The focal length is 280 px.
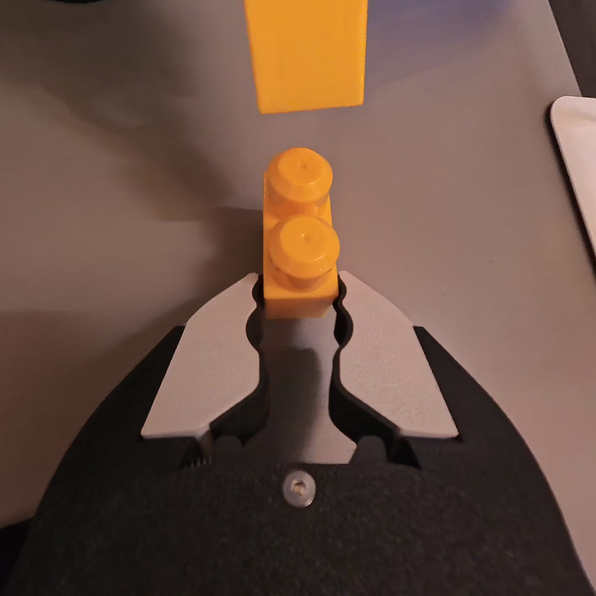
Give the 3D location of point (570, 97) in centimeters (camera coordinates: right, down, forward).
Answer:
(24.8, -18.2, 24.7)

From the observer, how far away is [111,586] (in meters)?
0.040

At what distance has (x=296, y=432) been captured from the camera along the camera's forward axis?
0.153m

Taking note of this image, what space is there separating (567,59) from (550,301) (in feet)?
0.832

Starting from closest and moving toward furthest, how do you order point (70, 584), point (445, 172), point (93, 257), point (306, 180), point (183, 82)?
point (70, 584) → point (306, 180) → point (93, 257) → point (183, 82) → point (445, 172)

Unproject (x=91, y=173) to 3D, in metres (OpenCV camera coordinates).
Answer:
(-0.118, -0.071, 0.158)

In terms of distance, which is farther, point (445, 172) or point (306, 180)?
point (445, 172)

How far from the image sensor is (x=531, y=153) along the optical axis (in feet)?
0.756

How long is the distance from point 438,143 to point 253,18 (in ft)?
0.638

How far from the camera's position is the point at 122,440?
0.061m

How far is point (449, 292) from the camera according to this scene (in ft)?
0.622

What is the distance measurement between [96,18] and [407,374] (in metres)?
0.277

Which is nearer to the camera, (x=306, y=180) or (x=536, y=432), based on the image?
(x=306, y=180)

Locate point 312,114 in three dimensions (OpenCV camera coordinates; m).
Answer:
(0.010, -0.132, 0.196)

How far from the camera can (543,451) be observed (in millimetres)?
180

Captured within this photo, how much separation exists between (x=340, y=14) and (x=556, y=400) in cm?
25.0

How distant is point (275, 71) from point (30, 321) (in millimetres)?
160

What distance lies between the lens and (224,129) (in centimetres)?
18.0

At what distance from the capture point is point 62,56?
167mm

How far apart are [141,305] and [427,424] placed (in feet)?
0.478

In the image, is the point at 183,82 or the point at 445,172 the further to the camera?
the point at 445,172

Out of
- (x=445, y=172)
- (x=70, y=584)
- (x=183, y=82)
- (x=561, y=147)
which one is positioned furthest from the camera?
(x=561, y=147)

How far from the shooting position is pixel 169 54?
182 mm
